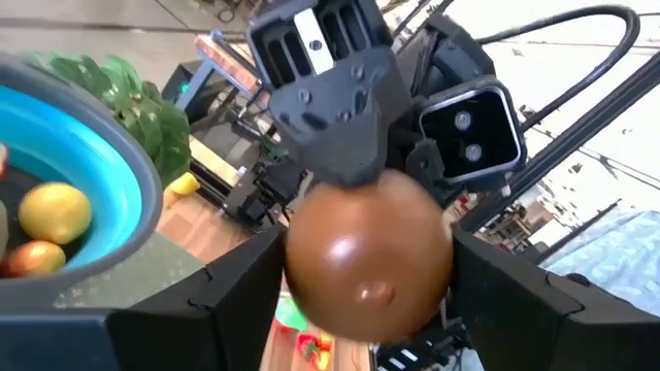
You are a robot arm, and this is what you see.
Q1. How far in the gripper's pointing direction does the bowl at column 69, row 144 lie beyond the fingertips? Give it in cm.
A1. 17.6

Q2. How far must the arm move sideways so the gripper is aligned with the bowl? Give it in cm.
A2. left by 23.1

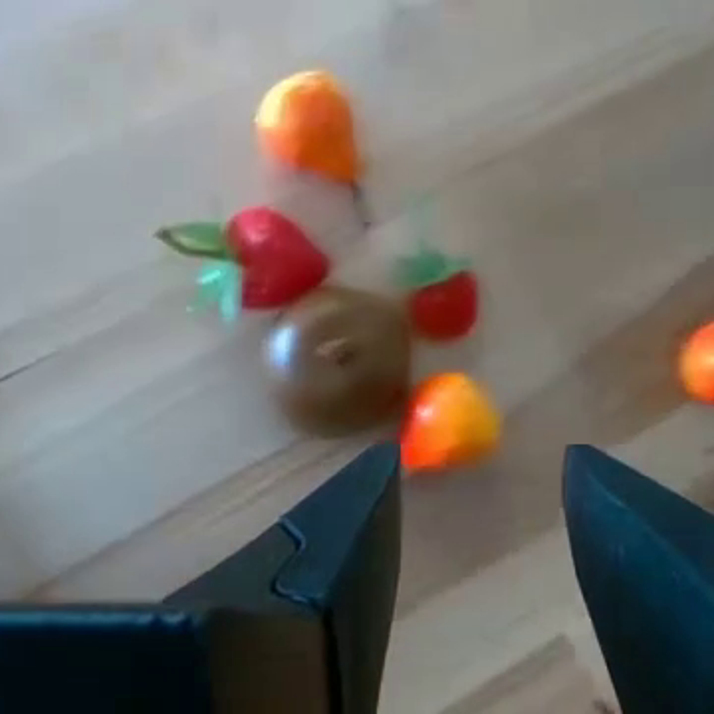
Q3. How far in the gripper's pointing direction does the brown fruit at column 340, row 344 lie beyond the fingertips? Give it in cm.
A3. 8.4

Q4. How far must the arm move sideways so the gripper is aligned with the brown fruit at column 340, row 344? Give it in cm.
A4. left by 3.4

